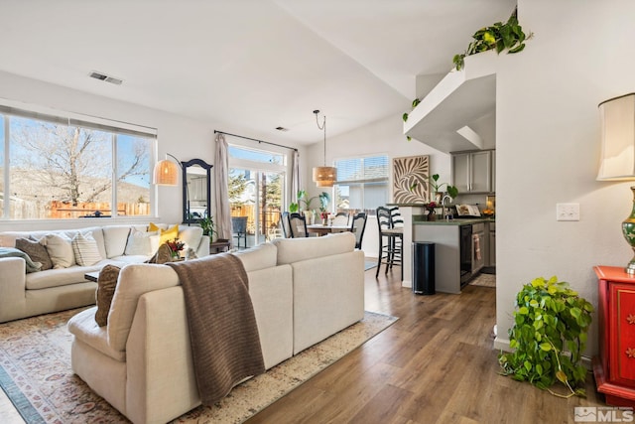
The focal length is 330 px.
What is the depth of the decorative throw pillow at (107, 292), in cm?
189.9
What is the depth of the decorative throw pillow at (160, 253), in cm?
279.1
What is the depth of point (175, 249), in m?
3.107
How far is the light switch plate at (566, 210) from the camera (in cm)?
232.0
